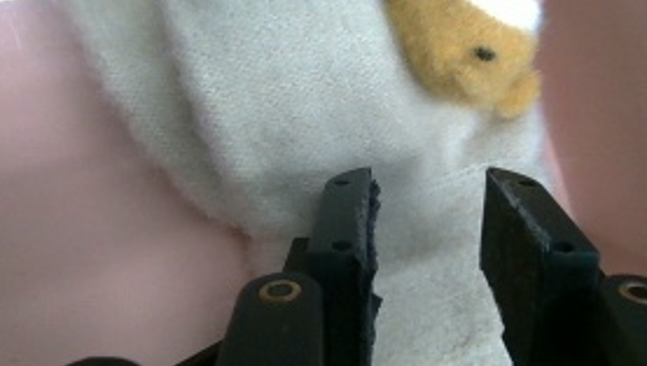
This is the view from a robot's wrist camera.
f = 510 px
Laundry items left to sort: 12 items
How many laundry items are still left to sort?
There are 12 items left to sort.
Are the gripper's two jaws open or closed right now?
Open
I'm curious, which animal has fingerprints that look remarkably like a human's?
The koala
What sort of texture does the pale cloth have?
Soft, finely knitted
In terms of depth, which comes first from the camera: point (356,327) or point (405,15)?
point (356,327)
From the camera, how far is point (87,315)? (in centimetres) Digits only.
13.3
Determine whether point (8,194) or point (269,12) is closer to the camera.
point (269,12)
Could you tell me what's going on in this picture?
A black two-fingered gripper is held over a pale, soft fabric item with a fuzzy tan animal face on it, resting on a smooth pink surface.
